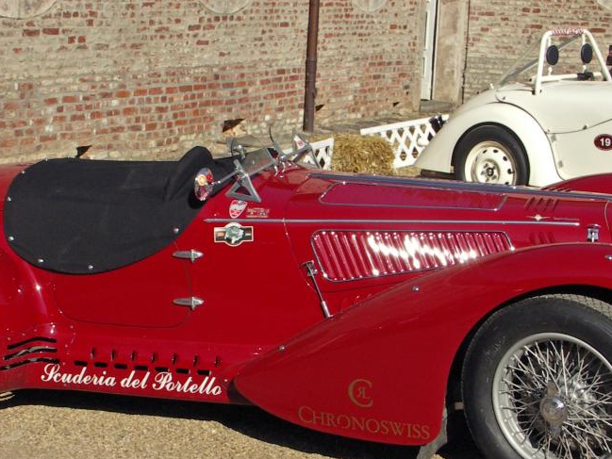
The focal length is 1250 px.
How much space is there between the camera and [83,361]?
5.23 metres

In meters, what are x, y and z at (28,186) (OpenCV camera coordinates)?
(-1.23, -0.19, 5.50)

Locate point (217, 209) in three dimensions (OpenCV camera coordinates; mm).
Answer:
(-367, -82, 5169)

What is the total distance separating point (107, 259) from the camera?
5230 millimetres

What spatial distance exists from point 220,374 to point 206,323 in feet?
0.75

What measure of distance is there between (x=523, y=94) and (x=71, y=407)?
6.60m

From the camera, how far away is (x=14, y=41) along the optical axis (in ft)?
36.0

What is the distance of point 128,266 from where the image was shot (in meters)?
5.21

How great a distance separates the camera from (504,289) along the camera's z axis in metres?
4.53

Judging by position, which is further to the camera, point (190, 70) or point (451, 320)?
point (190, 70)

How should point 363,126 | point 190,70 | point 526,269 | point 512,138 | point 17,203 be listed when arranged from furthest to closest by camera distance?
point 363,126 > point 190,70 > point 512,138 > point 17,203 > point 526,269

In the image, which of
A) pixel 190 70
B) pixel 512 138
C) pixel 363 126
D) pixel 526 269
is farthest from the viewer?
pixel 363 126

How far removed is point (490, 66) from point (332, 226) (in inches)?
605

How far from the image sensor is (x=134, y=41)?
40.8 ft

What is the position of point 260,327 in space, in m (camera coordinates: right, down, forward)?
(-0.19, 0.40, 5.11)

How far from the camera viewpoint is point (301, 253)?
507 cm

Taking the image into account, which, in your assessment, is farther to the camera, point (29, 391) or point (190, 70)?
point (190, 70)

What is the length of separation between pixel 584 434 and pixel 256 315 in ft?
4.58

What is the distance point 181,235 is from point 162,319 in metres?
0.36

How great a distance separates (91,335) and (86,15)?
23.1 ft

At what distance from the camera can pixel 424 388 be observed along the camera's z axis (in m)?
4.59

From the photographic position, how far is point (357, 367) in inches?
183

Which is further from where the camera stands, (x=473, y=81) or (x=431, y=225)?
(x=473, y=81)
